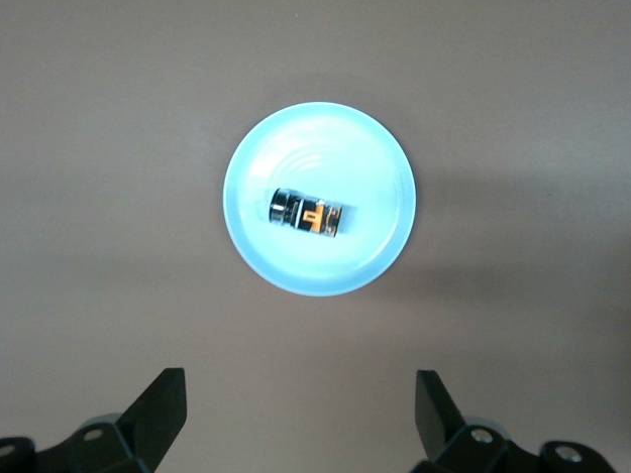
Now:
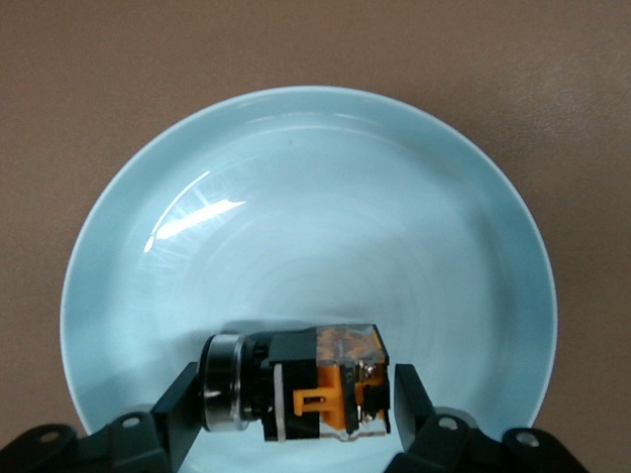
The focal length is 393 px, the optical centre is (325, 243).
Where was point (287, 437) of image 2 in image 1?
[297, 227]
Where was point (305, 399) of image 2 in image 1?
[308, 215]
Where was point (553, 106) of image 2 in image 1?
[441, 137]
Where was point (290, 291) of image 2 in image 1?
[314, 181]
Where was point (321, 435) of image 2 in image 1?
[310, 230]
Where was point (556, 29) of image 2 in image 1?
[450, 107]
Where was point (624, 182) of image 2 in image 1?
[464, 178]
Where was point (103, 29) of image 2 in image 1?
[274, 59]
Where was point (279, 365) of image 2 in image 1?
[302, 200]
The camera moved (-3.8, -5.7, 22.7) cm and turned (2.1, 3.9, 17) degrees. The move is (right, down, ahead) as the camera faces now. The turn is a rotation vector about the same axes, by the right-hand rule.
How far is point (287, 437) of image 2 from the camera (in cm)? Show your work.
Same point in image 1: (297, 227)
Lens distortion: small
Without the rotation = (297, 227) rotated by (-2.1, -3.9, -17) degrees = (269, 254)
Parallax in y = 254 - 437 = -183 px
Pixels from centre = 254 - 243 = 11 px
Depth = (focal length * move down - pixels from centre * move ahead) / parallax = (393 * (-5.7) - 11 * 22.7) / (-183) = (-2240.1 - 249.7) / (-183) = -2489.8 / (-183) = 13.6 cm
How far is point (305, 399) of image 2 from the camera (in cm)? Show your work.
Same point in image 1: (308, 215)
Lens distortion: small
Without the rotation = (308, 215) rotated by (-2.1, -3.9, -17) degrees = (276, 239)
Parallax in y = 239 - 399 = -160 px
Pixels from centre = 239 - 243 = -4 px
Depth = (focal length * move down - pixels from centre * move ahead) / parallax = (393 * (-5.7) - (-4) * 22.7) / (-160) = (-2240.1 - (-90.8)) / (-160) = -2149.3 / (-160) = 13.4 cm
